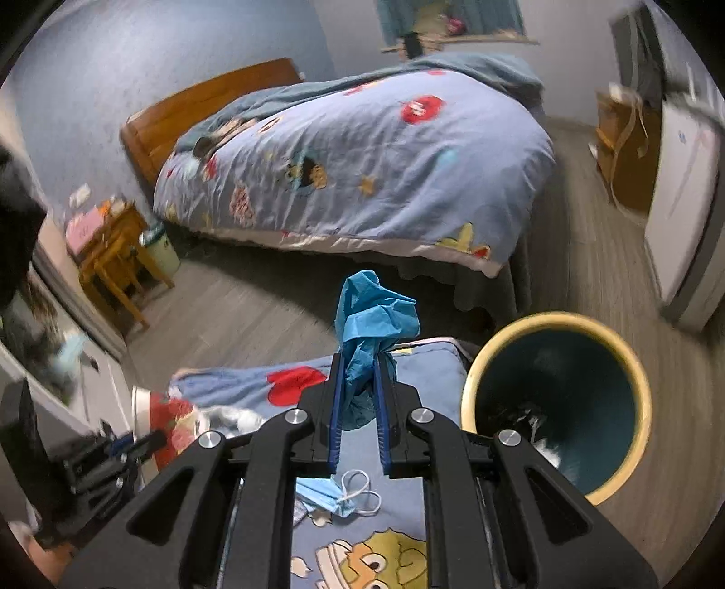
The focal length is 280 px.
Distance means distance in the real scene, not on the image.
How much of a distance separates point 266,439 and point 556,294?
0.807 metres

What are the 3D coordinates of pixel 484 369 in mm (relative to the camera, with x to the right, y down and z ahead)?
(149, 86, 300)

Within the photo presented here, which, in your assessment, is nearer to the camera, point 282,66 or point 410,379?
point 410,379

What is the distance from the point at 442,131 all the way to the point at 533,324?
0.988 feet

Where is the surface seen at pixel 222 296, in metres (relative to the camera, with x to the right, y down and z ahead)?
(-0.555, -0.004, 1.037)

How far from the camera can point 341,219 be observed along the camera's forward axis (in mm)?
560

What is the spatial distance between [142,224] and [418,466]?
1.876 meters

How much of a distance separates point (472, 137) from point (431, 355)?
11.98 inches

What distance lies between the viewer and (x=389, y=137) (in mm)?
422

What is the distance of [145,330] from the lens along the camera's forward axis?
1.052m

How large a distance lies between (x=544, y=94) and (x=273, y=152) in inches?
108.23

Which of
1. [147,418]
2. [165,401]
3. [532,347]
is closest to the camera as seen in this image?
[147,418]

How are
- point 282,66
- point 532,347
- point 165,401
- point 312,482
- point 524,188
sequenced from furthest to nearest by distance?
point 282,66 → point 532,347 → point 524,188 → point 312,482 → point 165,401

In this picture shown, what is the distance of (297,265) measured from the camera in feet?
3.350

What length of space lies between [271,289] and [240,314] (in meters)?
0.144

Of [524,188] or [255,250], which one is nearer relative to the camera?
[524,188]

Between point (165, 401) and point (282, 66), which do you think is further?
point (282, 66)

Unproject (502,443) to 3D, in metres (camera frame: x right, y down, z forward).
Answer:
(0.041, 0.042, 0.064)

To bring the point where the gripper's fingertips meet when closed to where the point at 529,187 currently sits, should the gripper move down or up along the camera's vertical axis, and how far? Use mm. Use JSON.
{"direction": "up", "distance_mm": 173}

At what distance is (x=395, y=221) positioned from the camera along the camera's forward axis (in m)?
0.429

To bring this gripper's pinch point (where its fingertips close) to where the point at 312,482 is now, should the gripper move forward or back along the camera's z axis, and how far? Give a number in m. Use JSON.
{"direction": "forward", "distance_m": 0.127}

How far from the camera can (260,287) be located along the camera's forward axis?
99.8 centimetres

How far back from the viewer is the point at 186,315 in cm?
103.0

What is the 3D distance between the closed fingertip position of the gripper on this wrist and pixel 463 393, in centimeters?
20.8

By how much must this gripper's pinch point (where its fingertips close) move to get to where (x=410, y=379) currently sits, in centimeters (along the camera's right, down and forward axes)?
(6.6, 7.0, 21.5)

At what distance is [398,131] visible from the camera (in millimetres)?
407

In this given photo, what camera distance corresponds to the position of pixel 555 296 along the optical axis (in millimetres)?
631
